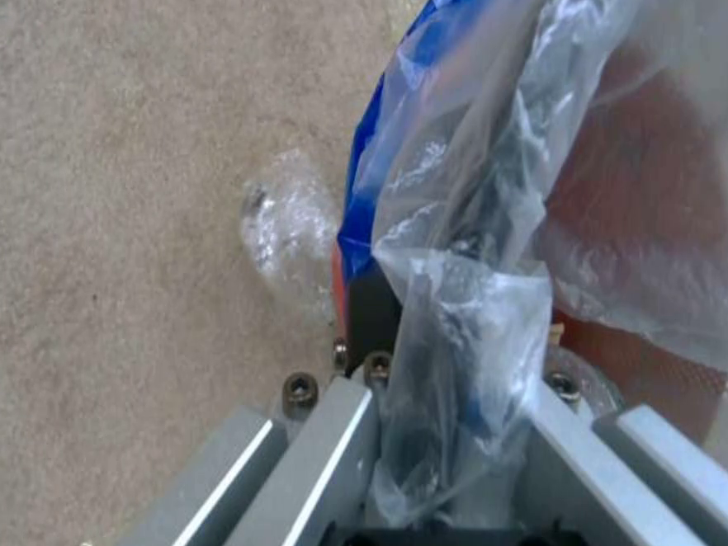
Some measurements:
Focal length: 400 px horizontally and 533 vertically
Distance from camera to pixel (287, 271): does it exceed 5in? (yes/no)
Yes.

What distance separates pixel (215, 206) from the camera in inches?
~13.2in.

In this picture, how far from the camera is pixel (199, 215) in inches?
~13.0in.

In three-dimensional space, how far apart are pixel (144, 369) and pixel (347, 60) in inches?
~10.6in.

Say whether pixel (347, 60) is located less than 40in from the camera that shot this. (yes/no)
Yes.

